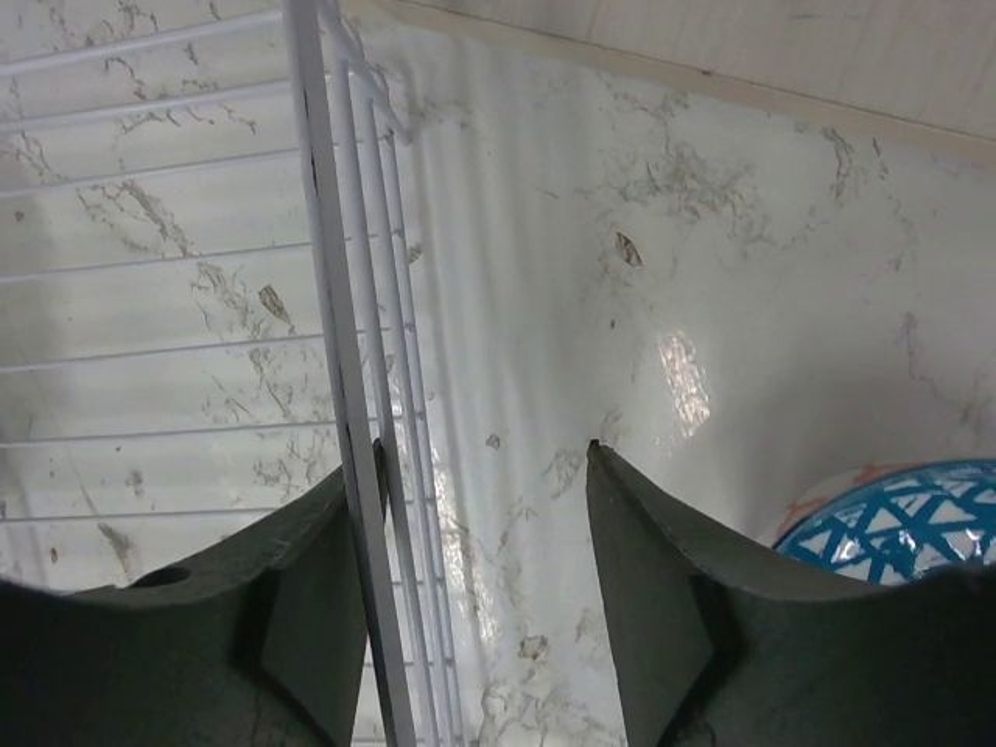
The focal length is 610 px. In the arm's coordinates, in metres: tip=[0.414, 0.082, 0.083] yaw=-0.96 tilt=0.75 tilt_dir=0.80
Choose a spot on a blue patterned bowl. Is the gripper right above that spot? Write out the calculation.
Blue patterned bowl: at (918, 520)
Spot straight below the gripper: (522, 407)
Gap right in the image ≈ 0.126 m
Gap up in the image ≈ -0.032 m
Image right, in the arm's axes = (cos(yaw), sin(yaw)) = (cos(-0.96), sin(-0.96)) = (0.574, -0.819)
Image up, in the arm's axes = (-sin(yaw), cos(yaw)) = (0.819, 0.574)
Move = gap right · image right + gap up · image up = 0.126 · (0.574, -0.819) + (-0.032) · (0.819, 0.574) = (0.046, -0.122) m
Target = tip + move = (0.414, 0.082) + (0.046, -0.122) = (0.460, -0.040) m
Distance to move = √(0.046² + (-0.122)²) = 0.130 m
Lined up (within 0.02 m)? 0.130 ≥ 0.02, so no
